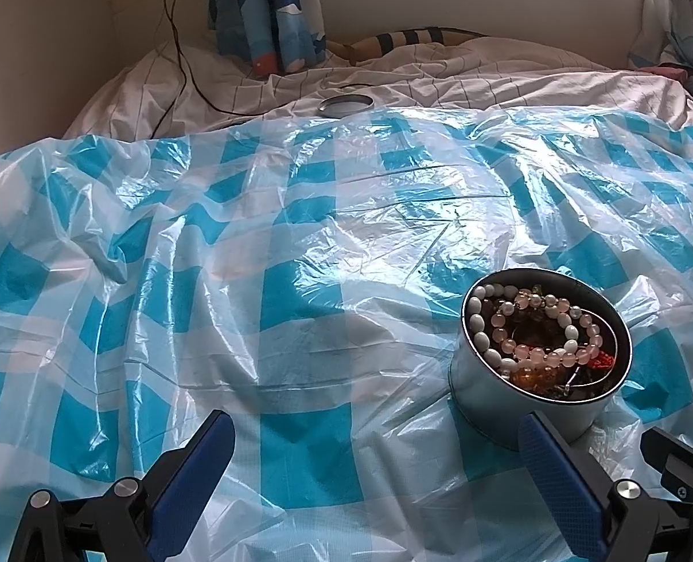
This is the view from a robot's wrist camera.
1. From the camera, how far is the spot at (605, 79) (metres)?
0.544
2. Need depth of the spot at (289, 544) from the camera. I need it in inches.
5.0
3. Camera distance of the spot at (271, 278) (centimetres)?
24.9
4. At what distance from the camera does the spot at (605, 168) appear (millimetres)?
342
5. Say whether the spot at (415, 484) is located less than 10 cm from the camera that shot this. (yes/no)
no
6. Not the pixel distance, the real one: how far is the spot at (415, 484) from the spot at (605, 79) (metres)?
0.886
